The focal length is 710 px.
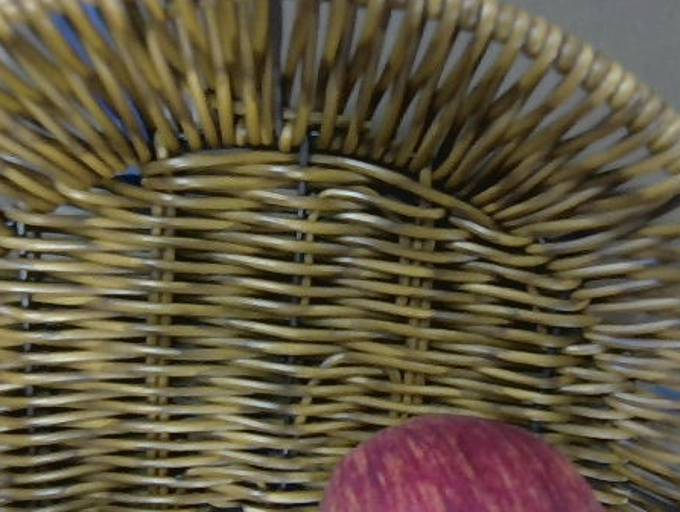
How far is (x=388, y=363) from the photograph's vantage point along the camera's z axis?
0.191 meters

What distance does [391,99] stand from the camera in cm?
15.9

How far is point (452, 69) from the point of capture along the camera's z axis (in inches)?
5.91

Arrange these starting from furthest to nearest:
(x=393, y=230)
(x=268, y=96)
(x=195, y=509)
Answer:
(x=195, y=509), (x=393, y=230), (x=268, y=96)

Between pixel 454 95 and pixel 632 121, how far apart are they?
37 mm

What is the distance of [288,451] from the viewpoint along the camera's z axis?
0.654 ft

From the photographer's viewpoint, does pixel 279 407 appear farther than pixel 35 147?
Yes

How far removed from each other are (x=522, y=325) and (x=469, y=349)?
0.016 meters

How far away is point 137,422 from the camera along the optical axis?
0.641 feet

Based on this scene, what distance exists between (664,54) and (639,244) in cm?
4.9

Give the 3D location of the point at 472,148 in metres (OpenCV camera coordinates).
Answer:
(0.031, -0.025, 0.167)

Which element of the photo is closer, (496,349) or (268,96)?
(268,96)

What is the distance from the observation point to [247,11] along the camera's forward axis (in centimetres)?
13.8

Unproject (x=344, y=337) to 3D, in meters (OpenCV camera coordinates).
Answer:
(0.001, 0.022, 0.190)

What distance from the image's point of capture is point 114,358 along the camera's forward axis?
0.628 ft

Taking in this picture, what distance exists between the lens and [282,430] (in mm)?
194

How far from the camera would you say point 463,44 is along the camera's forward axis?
0.512 ft

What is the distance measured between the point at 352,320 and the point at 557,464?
65 millimetres

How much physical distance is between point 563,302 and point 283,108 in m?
0.087

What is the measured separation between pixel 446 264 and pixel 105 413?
100 millimetres

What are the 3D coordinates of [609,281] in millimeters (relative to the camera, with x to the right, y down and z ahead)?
(69, 6, 178)

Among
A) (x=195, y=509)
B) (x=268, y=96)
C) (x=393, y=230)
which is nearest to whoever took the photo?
(x=268, y=96)

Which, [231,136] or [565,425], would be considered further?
[565,425]
